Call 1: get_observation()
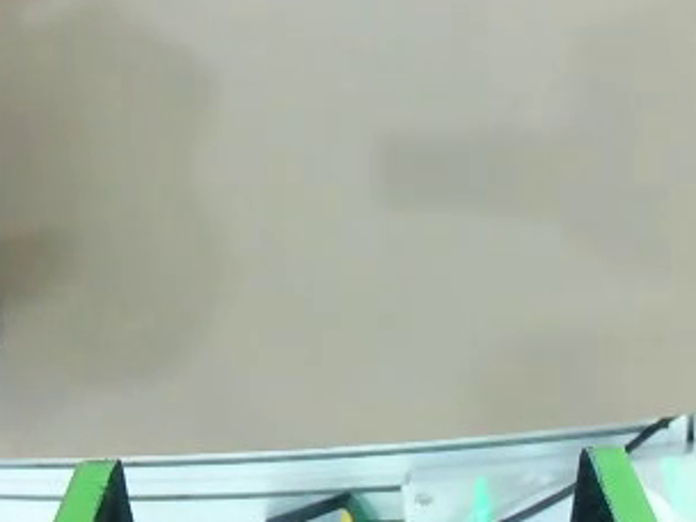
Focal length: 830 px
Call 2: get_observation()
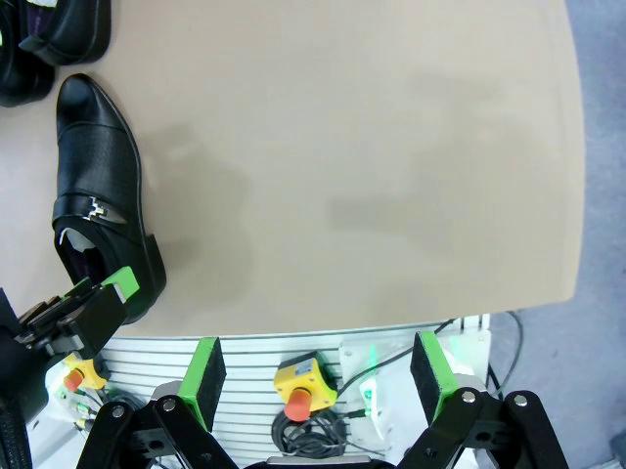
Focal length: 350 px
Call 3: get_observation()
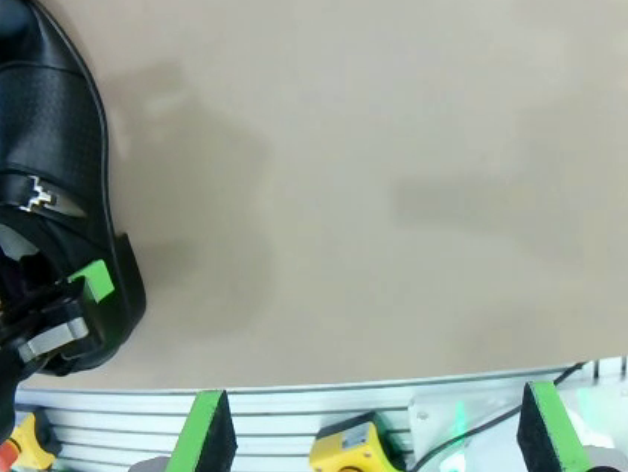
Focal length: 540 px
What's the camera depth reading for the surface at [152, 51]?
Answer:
33.5 cm
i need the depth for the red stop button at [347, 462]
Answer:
50.7 cm
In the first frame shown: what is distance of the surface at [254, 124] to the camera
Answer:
33.3 cm
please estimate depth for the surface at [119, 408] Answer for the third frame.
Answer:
63.8 cm
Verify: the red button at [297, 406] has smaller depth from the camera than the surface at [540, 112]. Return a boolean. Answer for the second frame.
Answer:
False
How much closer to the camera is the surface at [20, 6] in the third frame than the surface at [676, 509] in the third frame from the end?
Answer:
20.0 cm
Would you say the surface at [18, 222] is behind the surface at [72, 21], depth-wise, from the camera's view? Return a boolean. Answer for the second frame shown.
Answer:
True
